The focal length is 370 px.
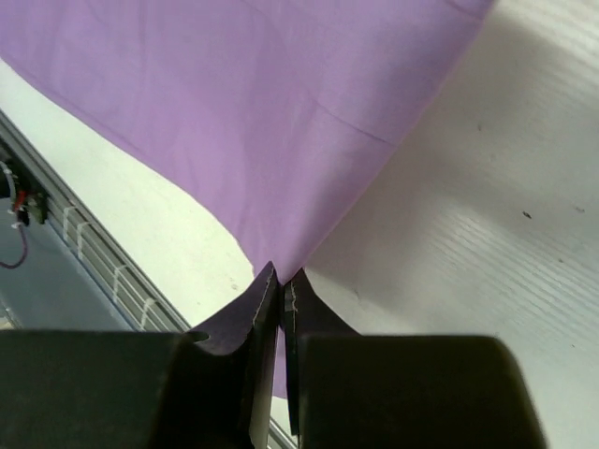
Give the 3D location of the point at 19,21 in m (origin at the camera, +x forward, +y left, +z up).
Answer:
(0.452, 0.349, 0.259)

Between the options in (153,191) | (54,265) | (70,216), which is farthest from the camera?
(54,265)

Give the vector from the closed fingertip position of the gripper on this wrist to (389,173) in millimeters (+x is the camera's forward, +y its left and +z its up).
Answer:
(78, -62, 52)

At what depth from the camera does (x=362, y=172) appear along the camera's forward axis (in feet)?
0.766

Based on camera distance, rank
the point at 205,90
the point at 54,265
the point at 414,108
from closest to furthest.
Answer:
the point at 414,108 → the point at 205,90 → the point at 54,265

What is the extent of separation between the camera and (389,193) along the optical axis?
0.231m

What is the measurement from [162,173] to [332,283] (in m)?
0.211

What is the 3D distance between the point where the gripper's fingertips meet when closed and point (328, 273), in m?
0.132

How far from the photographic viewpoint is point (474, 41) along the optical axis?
0.182m

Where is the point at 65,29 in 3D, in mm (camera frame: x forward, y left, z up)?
(398, 258, 220)

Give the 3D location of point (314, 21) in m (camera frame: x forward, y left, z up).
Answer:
(0.220, -0.009, 0.126)

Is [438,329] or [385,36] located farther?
[438,329]

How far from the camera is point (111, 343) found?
3.2cm

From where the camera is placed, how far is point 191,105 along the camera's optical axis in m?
0.315

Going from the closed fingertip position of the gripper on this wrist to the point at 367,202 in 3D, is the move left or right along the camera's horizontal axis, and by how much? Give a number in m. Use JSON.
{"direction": "right", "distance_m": 0.051}

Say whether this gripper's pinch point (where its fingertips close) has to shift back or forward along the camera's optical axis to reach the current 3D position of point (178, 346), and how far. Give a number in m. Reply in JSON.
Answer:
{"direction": "back", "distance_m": 0.116}

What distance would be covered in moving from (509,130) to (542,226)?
0.052 meters

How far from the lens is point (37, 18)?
425 mm

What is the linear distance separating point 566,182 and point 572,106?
0.035m

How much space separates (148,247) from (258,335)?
15.40 inches

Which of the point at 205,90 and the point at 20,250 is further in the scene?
the point at 20,250

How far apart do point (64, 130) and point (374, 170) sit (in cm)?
45.1

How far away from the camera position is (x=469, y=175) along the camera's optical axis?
0.657ft

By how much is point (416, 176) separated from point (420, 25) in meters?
0.080

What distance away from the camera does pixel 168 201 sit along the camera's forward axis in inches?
14.97

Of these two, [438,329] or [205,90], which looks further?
[205,90]

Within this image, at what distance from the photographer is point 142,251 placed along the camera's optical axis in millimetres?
438
